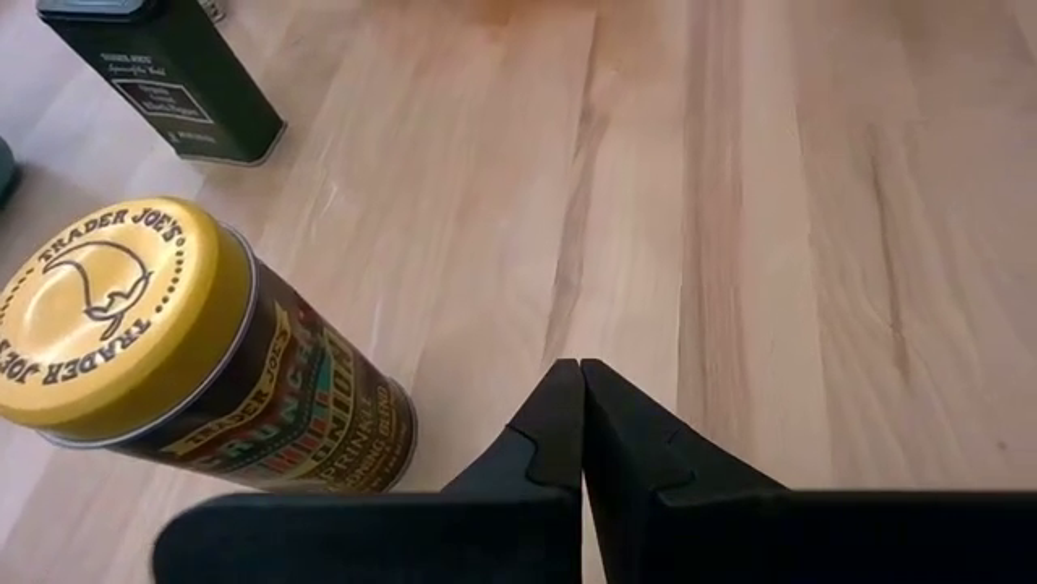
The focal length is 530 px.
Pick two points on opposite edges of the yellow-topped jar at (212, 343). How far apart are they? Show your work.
True size ≈ 5.1 cm
Opposite edges: (186, 468), (235, 234)
Size in pixels = √((235 - 186)² + (468 - 234)²) = 239 px
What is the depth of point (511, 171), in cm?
23.6
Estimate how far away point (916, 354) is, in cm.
17.0
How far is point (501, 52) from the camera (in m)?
0.28
